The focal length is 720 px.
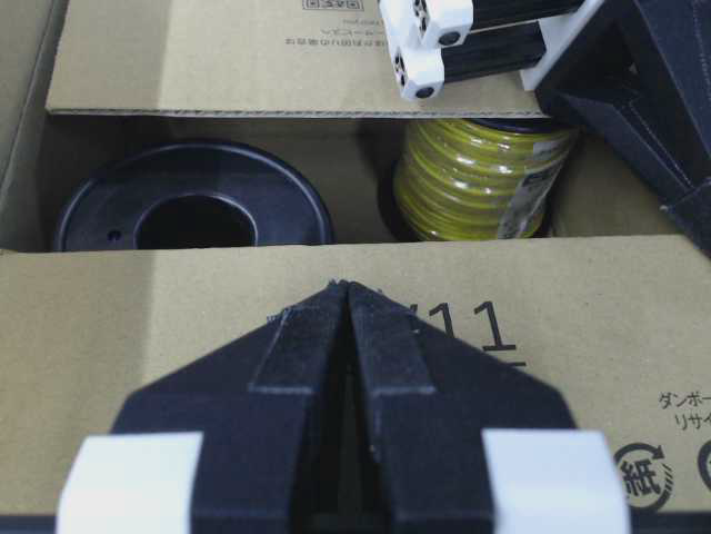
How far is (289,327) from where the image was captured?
12.6 centimetres

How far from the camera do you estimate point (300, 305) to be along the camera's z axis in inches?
5.55

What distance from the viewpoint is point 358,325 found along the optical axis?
132mm

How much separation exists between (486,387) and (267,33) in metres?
0.185

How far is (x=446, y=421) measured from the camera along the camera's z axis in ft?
0.288

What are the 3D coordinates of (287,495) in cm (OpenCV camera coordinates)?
(-0.7, 2.3, 7.5)

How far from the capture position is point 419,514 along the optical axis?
74 mm

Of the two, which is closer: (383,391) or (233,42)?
(383,391)

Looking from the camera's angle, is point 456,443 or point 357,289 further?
point 357,289

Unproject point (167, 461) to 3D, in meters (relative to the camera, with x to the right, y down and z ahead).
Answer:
(-0.020, 0.020, 0.080)

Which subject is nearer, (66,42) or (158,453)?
(158,453)

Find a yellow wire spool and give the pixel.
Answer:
(478,179)

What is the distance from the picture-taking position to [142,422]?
0.291ft

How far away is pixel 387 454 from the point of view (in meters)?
0.082

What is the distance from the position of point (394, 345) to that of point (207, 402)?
0.110ft

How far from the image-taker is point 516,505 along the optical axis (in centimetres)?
7.8

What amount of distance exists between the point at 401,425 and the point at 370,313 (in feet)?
0.149
